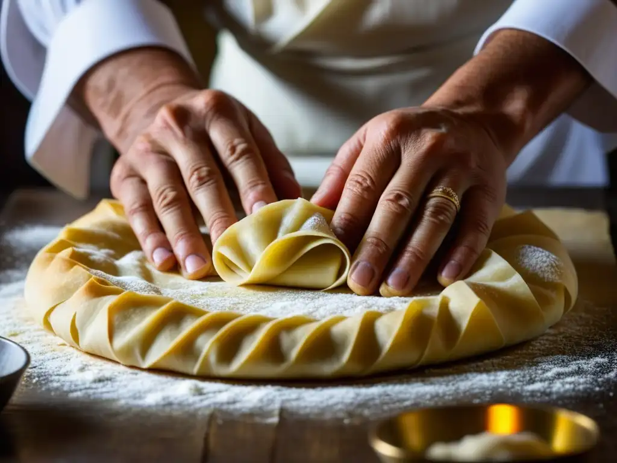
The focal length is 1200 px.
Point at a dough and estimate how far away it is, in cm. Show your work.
Pixel: (288, 318)
Edges: (25, 296), (573, 303)
Size in the image = √((573 - 25)² + (303 - 296)²) = 548 px
Real size ≈ 32.5 cm
Depth = focal length · real size / size in the image = 1200 · 32.5 / 548 = 71.2 cm
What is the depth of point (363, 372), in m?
0.67
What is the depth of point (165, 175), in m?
0.82
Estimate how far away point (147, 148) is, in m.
0.83
